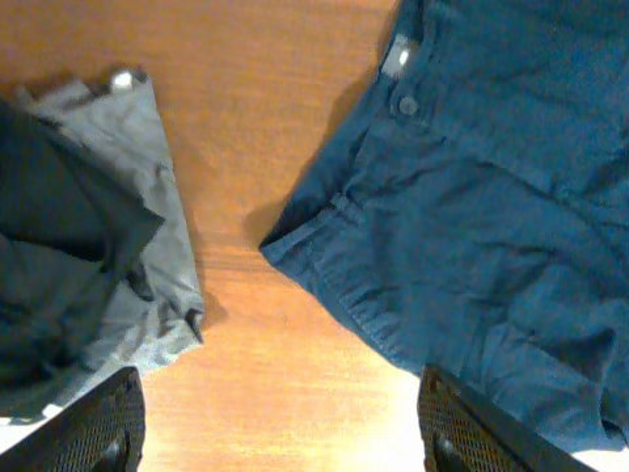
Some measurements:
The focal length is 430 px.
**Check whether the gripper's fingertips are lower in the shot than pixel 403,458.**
no

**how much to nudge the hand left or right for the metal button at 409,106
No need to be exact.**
117 mm to the right

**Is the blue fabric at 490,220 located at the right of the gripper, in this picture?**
yes

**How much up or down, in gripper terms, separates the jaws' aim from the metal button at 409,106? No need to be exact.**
6 mm up

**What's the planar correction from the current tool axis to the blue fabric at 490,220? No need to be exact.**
196 mm to the right, 92 mm down

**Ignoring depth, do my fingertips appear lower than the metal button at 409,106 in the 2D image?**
yes

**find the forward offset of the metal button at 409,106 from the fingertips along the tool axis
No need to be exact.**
343 mm

